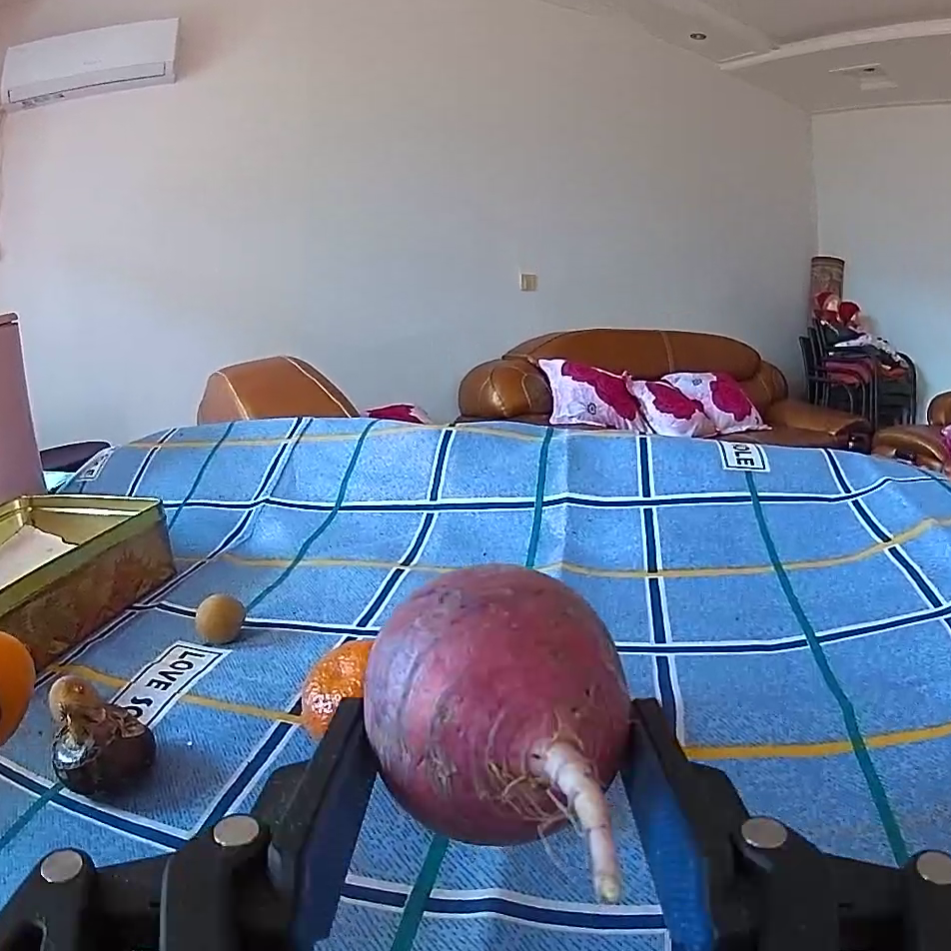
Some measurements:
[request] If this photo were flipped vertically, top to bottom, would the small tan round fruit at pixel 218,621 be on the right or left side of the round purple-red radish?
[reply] left
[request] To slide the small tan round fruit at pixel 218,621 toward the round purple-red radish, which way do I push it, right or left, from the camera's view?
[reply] right
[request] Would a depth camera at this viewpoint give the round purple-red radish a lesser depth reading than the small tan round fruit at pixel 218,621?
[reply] yes
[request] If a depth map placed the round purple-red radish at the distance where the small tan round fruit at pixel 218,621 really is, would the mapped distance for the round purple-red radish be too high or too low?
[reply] too high
